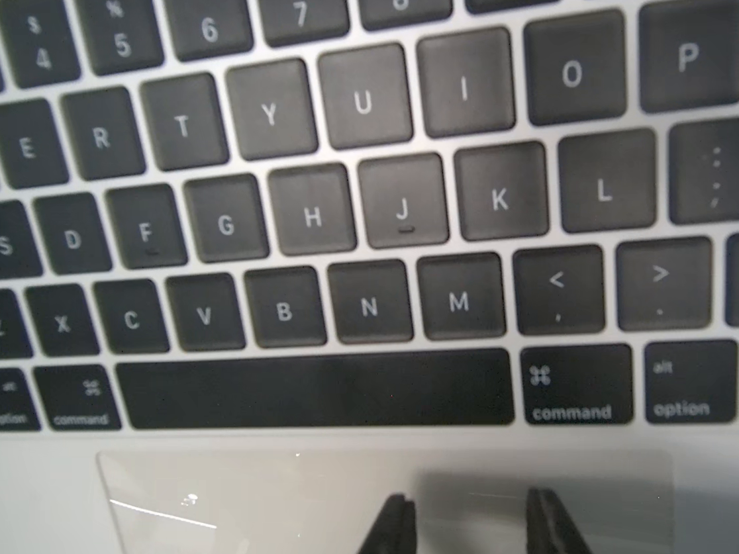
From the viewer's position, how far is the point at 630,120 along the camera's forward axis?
0.07m

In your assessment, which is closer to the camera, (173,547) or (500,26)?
(500,26)

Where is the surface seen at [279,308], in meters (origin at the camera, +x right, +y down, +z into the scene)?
(-0.018, 0.006, 0.103)

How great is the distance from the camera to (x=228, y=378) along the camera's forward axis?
0.11m

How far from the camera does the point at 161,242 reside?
108 mm

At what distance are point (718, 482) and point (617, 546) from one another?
0.082 feet

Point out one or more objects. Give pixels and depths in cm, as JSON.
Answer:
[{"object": "trackpad", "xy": [265, 530], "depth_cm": 12.1}]

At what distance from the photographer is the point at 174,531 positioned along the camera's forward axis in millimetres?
131

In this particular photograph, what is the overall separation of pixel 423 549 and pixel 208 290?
7.3cm

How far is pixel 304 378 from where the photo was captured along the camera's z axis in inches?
4.15

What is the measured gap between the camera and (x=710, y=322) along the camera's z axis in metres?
0.07

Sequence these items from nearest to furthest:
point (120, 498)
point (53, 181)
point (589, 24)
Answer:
point (589, 24)
point (53, 181)
point (120, 498)

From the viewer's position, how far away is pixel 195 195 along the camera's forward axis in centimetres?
10.2

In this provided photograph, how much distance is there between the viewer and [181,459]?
0.12 metres

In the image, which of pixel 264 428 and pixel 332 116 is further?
pixel 264 428

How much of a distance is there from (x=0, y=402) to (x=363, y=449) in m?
0.10

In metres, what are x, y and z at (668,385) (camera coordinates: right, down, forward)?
(0.058, 0.020, 0.079)

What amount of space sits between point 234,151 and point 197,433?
64mm
